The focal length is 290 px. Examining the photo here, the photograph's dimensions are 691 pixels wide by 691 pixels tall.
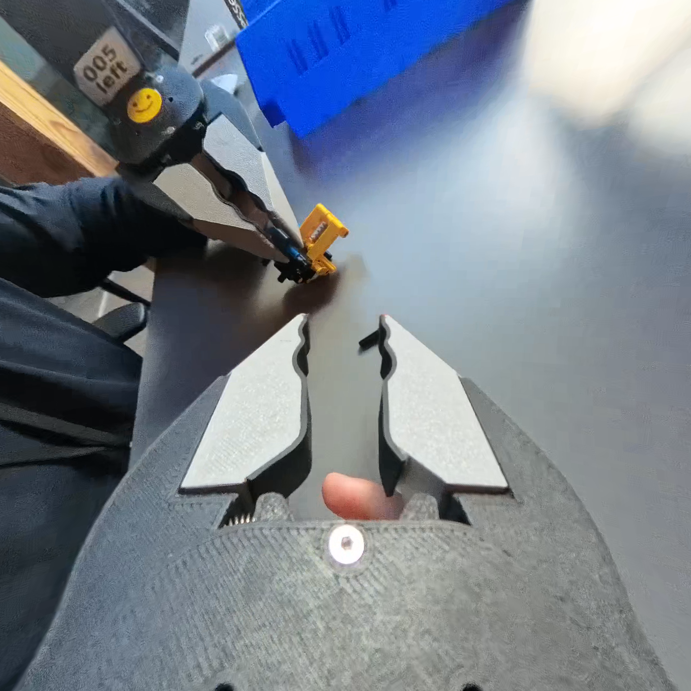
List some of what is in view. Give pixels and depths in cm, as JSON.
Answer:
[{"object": "small black pin", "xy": [368, 341], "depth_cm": 19.4}, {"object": "blue bin", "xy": [355, 48], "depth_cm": 28.4}]

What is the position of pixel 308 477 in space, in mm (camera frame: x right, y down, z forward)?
(-22, 81, 177)

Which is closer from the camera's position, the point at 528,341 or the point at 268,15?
the point at 528,341

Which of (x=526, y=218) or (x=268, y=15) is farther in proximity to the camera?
(x=268, y=15)

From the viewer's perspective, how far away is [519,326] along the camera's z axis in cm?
16.1

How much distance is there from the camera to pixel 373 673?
0.04 m

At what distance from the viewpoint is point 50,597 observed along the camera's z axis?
23.3cm

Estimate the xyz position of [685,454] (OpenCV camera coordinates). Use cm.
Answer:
(13.6, 4.4, 11.6)

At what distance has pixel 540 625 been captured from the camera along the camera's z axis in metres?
0.04

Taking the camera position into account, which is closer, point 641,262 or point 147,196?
point 641,262

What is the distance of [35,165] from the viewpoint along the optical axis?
0.76 metres

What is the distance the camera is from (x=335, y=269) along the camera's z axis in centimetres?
22.8

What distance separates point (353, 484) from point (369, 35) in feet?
1.28

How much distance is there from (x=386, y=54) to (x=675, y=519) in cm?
41.3

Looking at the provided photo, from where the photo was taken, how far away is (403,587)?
45 mm

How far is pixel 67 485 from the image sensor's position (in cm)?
26.8

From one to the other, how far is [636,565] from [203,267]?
38.5 centimetres

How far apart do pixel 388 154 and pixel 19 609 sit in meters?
0.47
